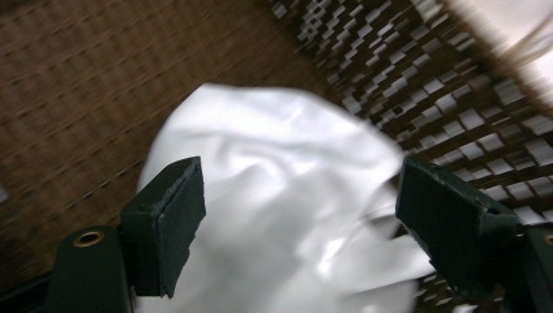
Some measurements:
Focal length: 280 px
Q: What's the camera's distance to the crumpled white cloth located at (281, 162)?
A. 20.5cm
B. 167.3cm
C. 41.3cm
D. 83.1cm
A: A.
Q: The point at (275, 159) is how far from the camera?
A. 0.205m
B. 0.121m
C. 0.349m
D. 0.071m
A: A.
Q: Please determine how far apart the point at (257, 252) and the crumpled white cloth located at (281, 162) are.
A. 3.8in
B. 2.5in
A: B.
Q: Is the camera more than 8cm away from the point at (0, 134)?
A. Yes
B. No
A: A.
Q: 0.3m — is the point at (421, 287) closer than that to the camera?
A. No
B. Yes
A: B.
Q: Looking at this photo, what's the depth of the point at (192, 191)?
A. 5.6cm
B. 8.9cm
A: B.
